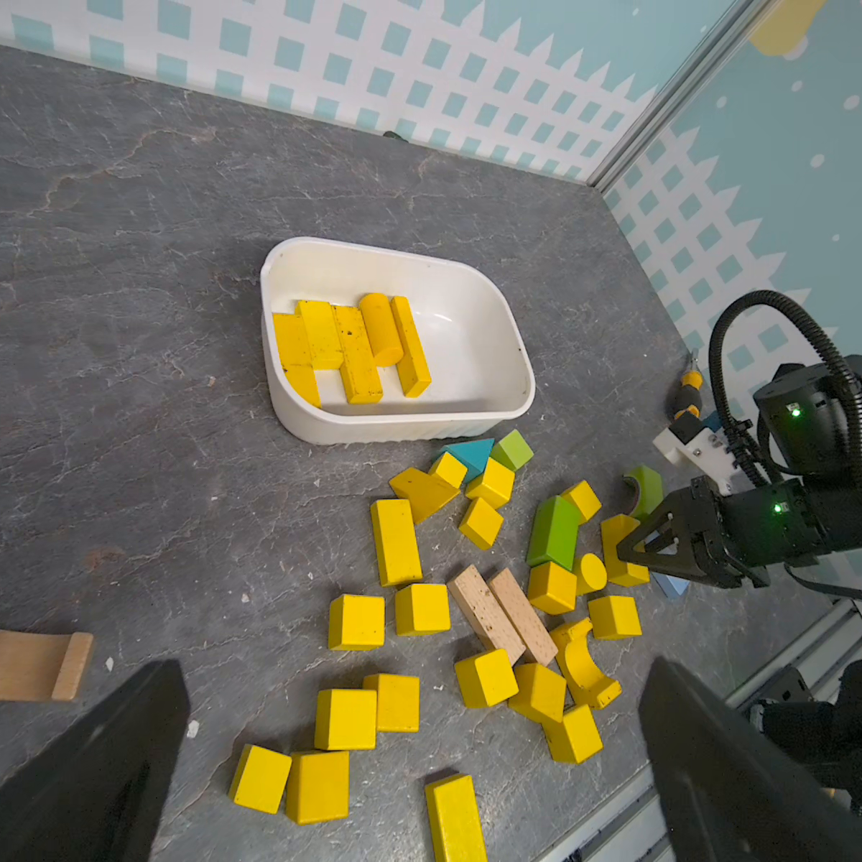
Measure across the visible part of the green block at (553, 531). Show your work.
Physical size ≈ 5.8 cm
Edges: (550, 561), (558, 497)
Size in pixels = √((558 − 550)² + (561 − 497)²) = 64 px
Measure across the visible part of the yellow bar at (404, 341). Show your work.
Physical size ≈ 9.3 cm
Edges: (392, 299), (420, 395)
Size in pixels = √((420 − 392)² + (395 − 299)²) = 100 px
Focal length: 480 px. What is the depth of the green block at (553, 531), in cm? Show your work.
Depth = focal length × physical size / size in pixels = 480 × 5.8 / 64 = 43.5 cm
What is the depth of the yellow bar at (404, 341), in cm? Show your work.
Depth = focal length × physical size / size in pixels = 480 × 9.3 / 100 = 44.6 cm
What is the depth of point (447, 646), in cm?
37.1
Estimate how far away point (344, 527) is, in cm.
37.5
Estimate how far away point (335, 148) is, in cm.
57.8
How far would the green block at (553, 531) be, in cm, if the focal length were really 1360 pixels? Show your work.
Depth = focal length × physical size / size in pixels = 1360 × 5.8 / 64 = 123.2 cm
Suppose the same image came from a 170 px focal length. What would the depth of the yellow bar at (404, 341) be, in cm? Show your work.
Depth = focal length × physical size / size in pixels = 170 × 9.3 / 100 = 15.8 cm
